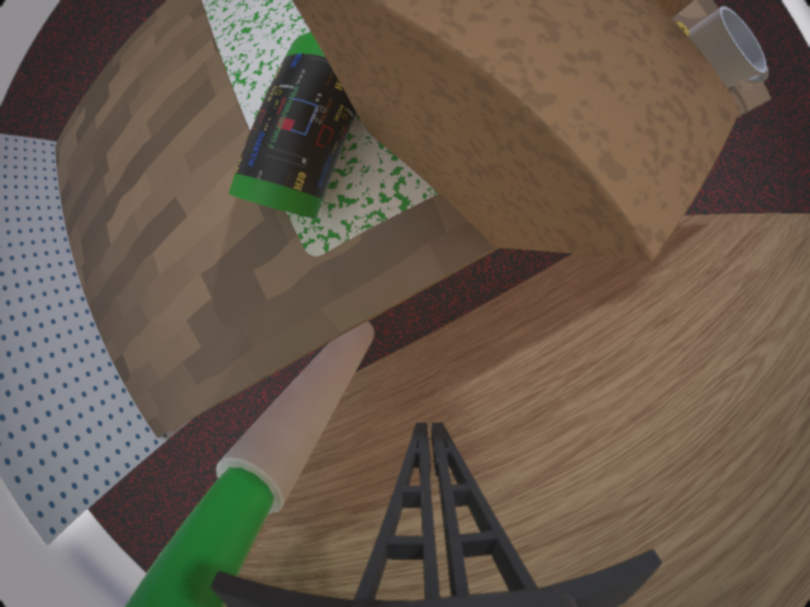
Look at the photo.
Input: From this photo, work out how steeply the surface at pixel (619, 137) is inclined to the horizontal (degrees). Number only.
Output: 0
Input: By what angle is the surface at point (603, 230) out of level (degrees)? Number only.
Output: 90
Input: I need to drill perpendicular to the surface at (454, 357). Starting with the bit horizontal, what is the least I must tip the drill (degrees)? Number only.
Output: 0
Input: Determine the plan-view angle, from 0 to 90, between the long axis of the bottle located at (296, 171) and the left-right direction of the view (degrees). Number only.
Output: 70
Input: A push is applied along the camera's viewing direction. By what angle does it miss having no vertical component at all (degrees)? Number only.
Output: 79
